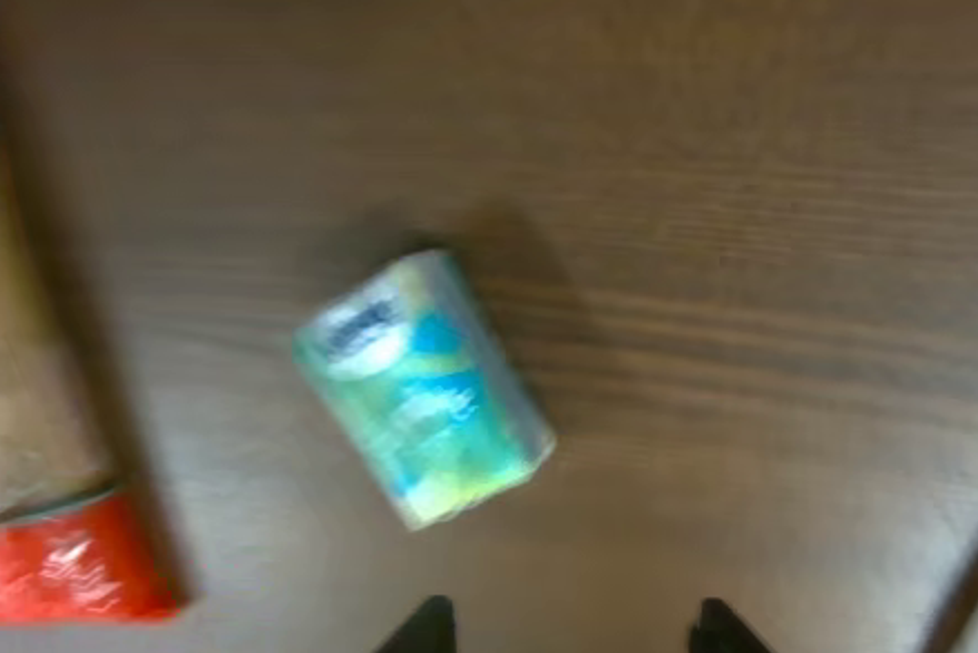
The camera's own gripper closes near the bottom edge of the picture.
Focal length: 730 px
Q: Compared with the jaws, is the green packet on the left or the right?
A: left
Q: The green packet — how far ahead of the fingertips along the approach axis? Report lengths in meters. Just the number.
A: 0.120
